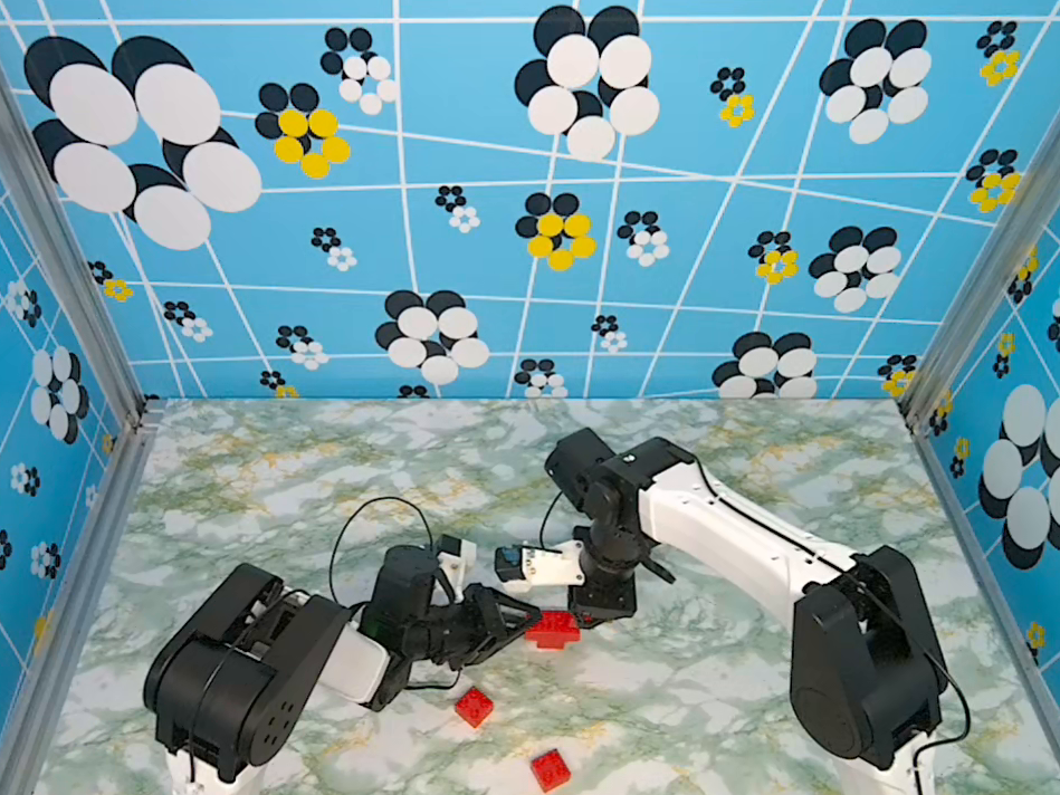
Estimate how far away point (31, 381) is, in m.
1.018
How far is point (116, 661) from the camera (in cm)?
97.4
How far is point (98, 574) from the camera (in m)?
1.066
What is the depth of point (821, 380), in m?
1.237
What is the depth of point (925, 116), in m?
0.927
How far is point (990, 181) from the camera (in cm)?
98.4
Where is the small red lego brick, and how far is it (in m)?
(552, 773), 0.866 m
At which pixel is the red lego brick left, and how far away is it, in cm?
(476, 707), 91.2 cm
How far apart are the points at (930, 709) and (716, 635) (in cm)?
41.2
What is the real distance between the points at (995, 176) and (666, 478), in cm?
65.0
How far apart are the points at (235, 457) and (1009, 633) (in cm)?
105.0
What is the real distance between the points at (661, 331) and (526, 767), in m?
0.638
